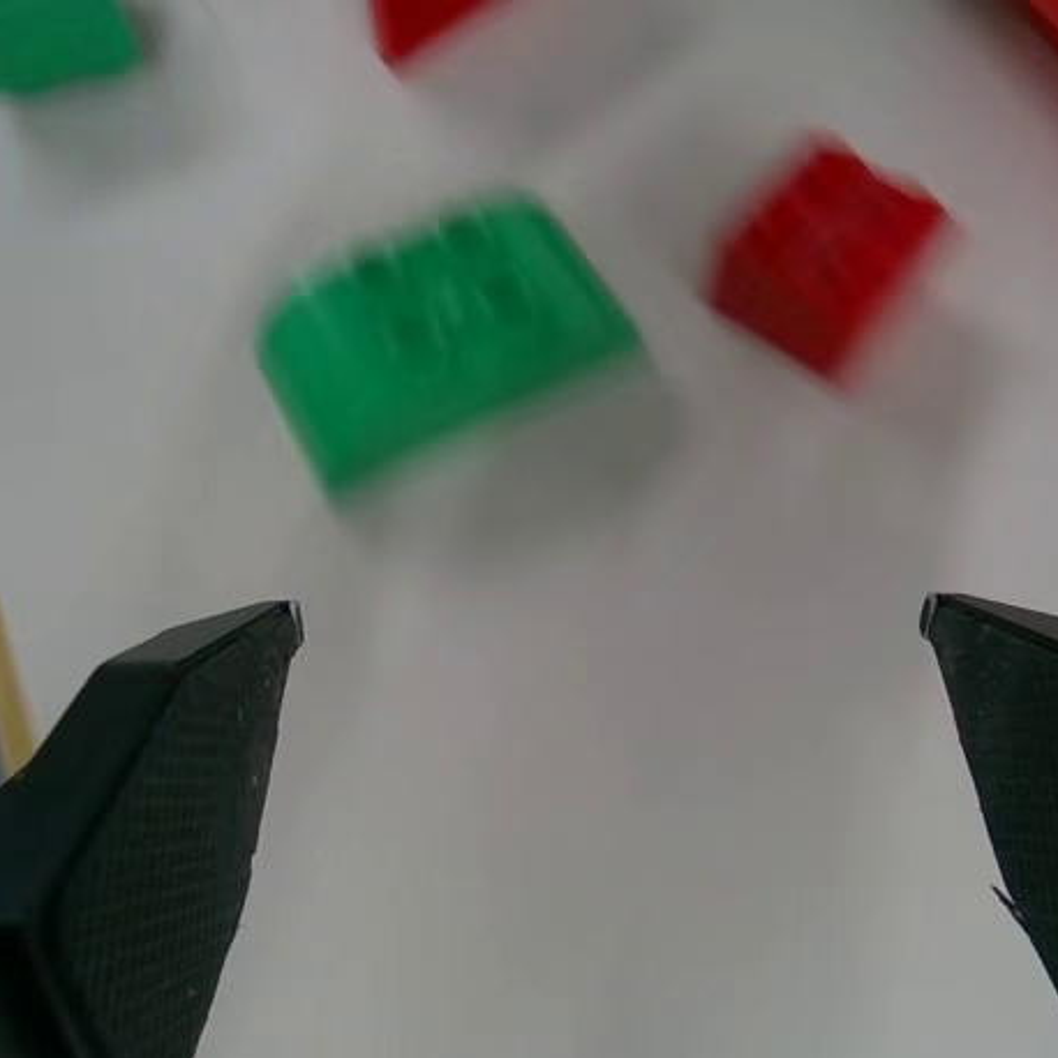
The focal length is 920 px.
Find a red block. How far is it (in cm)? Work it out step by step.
Pixel: (825, 248)
Edges: (763, 337), (872, 174)
Size in pixels = √((872 − 763)² + (337 − 174)²) = 196 px
Actual size ≈ 3.7 cm
Depth = focal length × actual size / size in pixels = 920 × 3.7 / 196 = 17.4 cm
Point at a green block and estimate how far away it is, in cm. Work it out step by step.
Pixel: (481, 310)
Edges: (281, 403), (588, 262)
Size in pixels = √((588 − 281)² + (403 − 262)²) = 338 px
Actual size ≈ 6.1 cm
Depth = focal length × actual size / size in pixels = 920 × 6.1 / 338 = 16.6 cm
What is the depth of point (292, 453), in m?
0.170
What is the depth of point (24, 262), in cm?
18.7
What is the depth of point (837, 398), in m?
0.175
